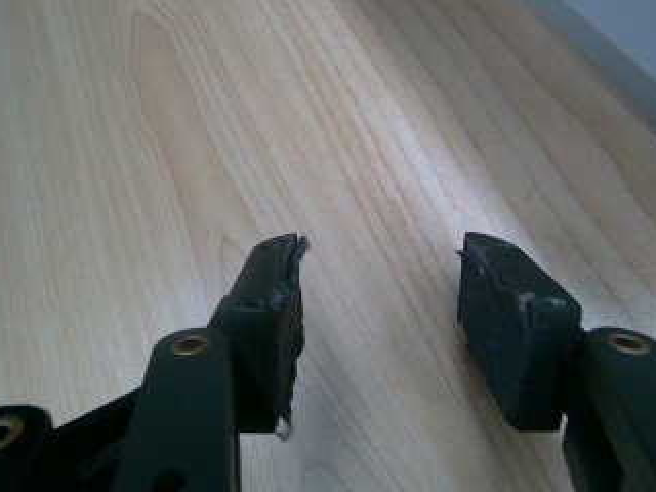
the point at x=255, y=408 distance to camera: 8 cm
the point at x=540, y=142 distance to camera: 13 cm
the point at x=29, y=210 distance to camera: 19 cm
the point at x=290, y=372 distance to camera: 9 cm
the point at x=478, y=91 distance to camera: 14 cm
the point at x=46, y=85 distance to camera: 22 cm
